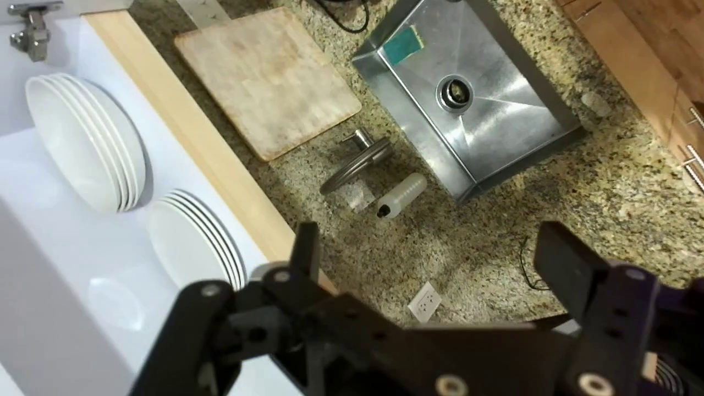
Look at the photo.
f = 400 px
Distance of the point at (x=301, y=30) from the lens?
47.5 in.
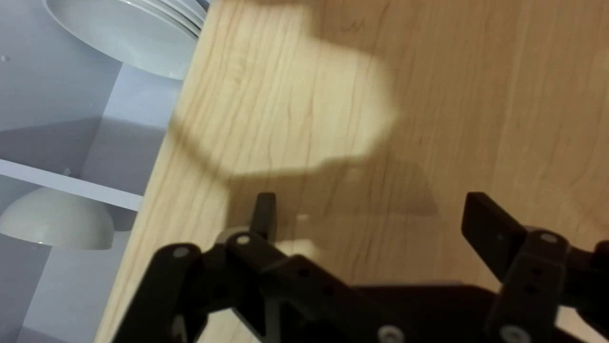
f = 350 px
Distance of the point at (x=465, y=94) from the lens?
7.4 in.
